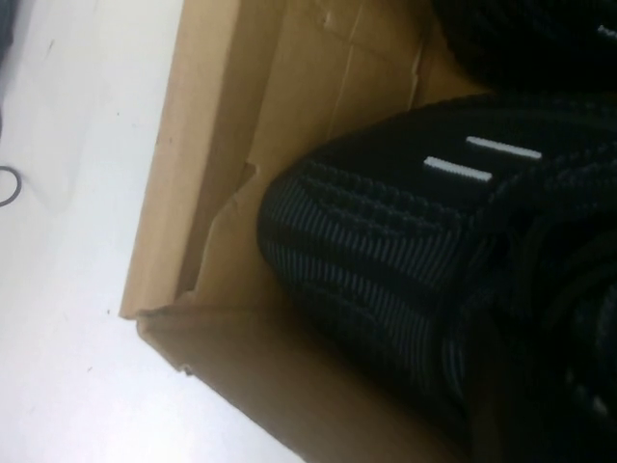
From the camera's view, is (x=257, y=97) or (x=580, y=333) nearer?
(x=580, y=333)

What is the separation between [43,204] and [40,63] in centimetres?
15.5

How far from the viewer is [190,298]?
0.690 feet

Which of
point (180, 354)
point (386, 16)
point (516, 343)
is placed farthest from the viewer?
point (386, 16)

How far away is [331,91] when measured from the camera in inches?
9.37

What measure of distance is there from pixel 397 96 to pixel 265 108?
0.084 meters

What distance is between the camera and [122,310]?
20.5 centimetres

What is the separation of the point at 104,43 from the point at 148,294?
0.386 meters

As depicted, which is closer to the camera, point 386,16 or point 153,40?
point 386,16

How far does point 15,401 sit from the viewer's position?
55.7cm

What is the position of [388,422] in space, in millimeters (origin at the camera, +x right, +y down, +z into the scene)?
(26, 55, 174)

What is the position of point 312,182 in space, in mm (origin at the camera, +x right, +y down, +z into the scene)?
(4, -18, 189)

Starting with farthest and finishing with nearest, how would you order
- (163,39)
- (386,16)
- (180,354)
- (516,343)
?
(163,39), (386,16), (180,354), (516,343)

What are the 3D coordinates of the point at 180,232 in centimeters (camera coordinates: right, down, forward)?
(-4.2, -0.2, 20.2)

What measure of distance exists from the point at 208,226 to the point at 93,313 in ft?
1.018

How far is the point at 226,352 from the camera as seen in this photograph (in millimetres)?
201

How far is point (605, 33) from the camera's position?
0.540 ft

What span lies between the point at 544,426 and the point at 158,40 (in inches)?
17.54

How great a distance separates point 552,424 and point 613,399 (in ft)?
0.105

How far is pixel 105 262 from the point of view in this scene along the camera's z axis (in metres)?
0.476

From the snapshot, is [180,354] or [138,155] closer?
[180,354]

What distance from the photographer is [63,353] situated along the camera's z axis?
0.507m

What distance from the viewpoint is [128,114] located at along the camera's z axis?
476 mm
